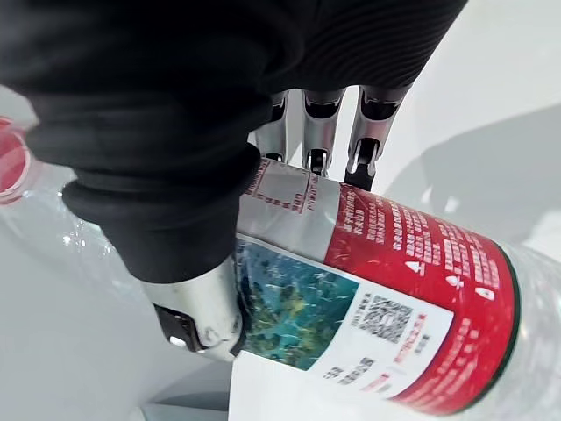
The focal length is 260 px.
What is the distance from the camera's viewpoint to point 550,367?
4.18 inches

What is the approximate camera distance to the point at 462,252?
100 millimetres

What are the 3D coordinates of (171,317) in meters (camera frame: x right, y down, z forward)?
(-0.030, 0.028, 0.077)

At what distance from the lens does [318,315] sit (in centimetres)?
9.5

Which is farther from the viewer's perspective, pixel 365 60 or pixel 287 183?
pixel 287 183

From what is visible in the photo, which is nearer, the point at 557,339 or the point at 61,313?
the point at 557,339

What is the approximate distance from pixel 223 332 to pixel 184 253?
0.118 ft

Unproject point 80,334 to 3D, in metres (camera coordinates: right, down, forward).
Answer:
(-0.407, 0.240, 0.552)

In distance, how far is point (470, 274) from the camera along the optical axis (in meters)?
0.10

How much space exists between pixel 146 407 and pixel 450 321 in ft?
2.58

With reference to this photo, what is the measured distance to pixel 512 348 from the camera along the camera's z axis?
0.310ft

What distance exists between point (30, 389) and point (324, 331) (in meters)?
0.78

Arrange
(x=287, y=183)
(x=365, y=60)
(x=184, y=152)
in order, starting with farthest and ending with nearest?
(x=287, y=183), (x=365, y=60), (x=184, y=152)

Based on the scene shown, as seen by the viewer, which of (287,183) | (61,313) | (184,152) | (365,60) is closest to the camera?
(184,152)

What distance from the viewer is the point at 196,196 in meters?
0.05

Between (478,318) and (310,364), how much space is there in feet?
0.20

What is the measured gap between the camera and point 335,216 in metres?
0.10

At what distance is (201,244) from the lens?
2.51 inches

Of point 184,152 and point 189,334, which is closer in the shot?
point 184,152

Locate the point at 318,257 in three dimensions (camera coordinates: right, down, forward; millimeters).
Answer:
(16, 13, 93)

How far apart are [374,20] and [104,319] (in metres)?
0.68

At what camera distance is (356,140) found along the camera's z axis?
0.477ft
